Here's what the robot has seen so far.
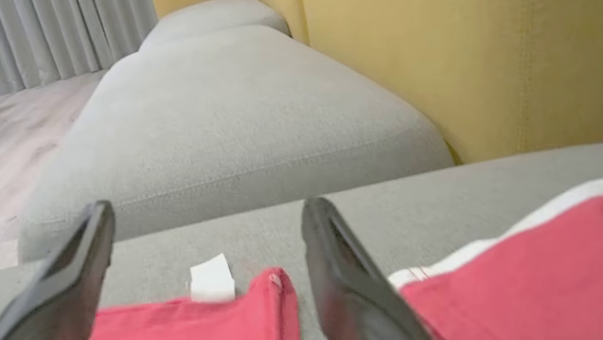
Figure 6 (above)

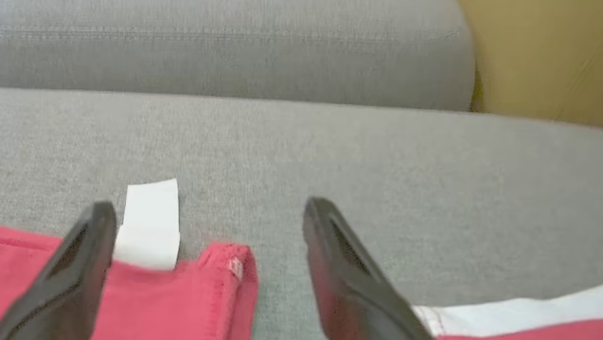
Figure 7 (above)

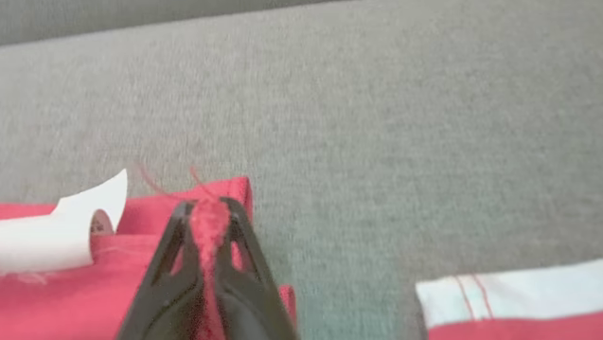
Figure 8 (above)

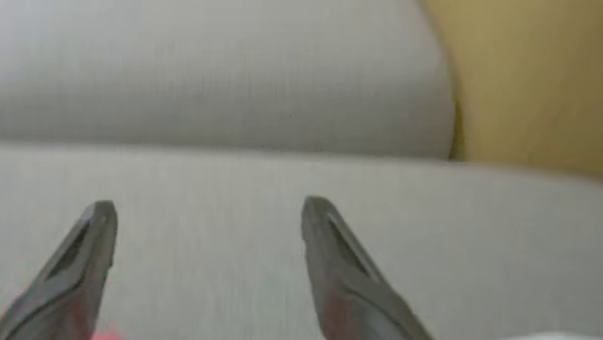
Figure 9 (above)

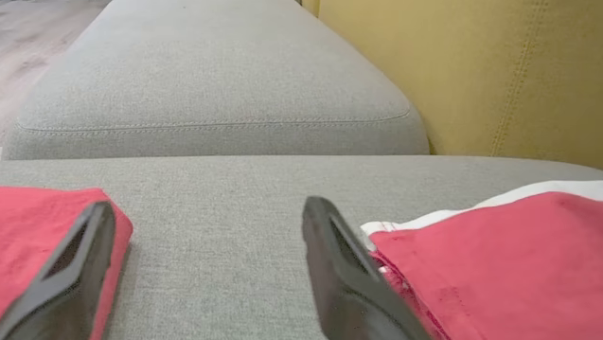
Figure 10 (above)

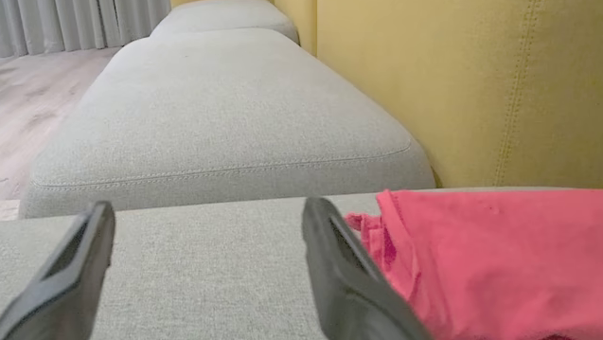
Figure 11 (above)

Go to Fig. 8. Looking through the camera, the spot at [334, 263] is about 16.1 centimeters away.
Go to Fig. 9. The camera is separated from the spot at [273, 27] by 50.4 centimeters.
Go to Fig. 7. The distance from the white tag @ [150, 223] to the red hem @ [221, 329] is 6.4 centimeters.
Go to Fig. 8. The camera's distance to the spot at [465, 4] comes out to 26.0 centimeters.
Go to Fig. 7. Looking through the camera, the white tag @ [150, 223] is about 20.0 centimeters away.
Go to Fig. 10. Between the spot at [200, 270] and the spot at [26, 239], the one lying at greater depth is the spot at [200, 270].
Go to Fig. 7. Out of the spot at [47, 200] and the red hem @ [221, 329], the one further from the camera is the spot at [47, 200].
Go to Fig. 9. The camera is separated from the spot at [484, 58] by 50.7 centimeters.
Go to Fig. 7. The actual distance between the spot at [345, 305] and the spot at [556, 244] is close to 19.8 centimeters.
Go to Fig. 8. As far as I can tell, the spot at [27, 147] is 19.6 centimeters from the camera.
